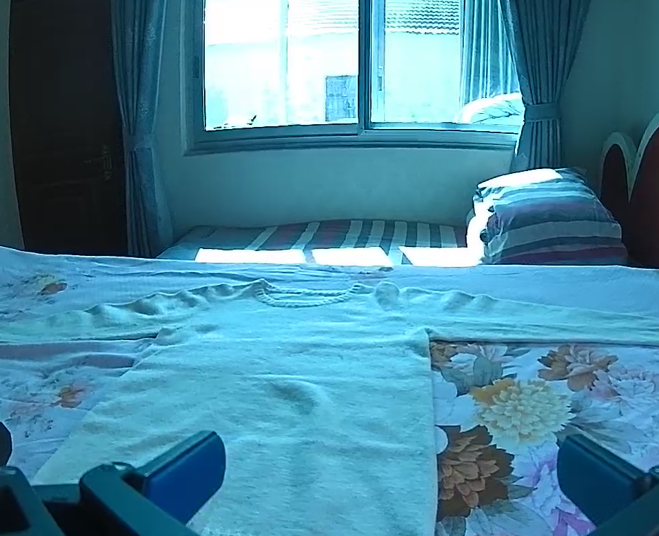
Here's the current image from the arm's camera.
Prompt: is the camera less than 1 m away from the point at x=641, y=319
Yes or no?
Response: yes

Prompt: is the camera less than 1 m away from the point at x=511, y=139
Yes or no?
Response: no

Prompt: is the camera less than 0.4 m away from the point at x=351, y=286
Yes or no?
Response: no

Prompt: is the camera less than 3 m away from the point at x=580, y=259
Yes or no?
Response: yes

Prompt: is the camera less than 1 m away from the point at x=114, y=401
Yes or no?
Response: yes

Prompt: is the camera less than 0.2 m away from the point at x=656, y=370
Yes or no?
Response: no

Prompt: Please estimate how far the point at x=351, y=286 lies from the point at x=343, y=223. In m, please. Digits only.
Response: 1.595

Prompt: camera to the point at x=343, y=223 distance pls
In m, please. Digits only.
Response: 2.432

